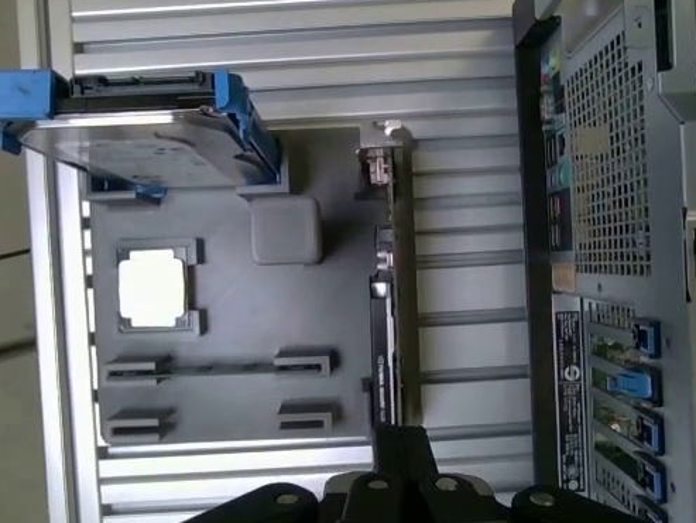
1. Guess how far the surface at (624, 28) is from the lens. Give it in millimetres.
221 mm.
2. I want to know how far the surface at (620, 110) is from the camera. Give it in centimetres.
25.2 cm.
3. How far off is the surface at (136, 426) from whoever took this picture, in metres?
0.356 m.
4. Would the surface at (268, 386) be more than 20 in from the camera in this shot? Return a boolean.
False
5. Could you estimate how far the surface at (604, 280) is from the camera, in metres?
0.276 m.
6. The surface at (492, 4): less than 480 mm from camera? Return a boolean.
True
